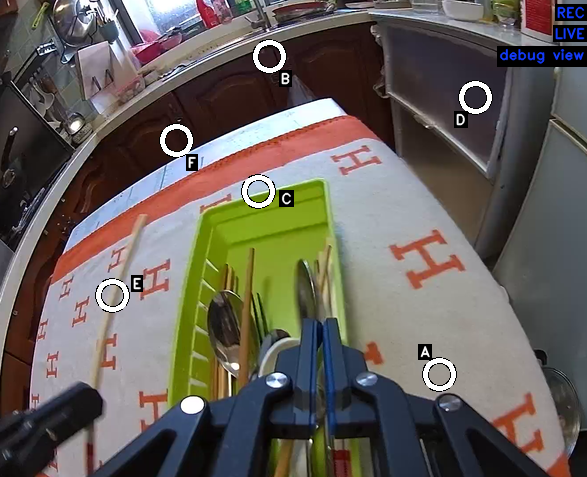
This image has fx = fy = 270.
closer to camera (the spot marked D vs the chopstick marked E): chopstick marked E
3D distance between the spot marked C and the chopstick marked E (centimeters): 23
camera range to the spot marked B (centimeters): 76
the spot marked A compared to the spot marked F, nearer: spot marked A
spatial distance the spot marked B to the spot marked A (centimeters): 95
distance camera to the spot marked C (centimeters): 31
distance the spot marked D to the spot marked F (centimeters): 95
